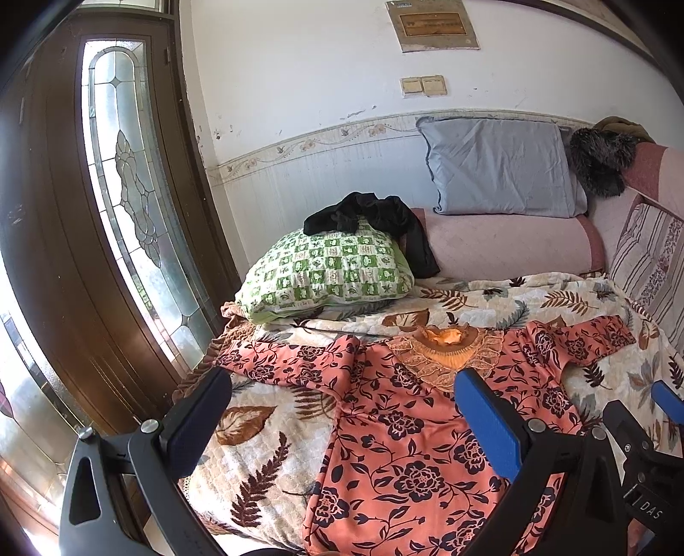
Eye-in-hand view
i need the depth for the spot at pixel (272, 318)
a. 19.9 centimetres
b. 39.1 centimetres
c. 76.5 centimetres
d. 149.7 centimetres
c
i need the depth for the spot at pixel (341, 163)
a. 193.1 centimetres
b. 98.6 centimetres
b
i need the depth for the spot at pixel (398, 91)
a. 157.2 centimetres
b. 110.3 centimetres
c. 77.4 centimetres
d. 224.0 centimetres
c
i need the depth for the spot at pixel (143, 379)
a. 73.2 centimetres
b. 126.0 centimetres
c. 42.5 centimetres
a
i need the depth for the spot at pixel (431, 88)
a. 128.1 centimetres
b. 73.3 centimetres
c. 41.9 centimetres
b
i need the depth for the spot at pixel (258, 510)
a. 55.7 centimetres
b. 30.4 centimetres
b
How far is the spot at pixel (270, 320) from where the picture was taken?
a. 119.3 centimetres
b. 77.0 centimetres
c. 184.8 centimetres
b
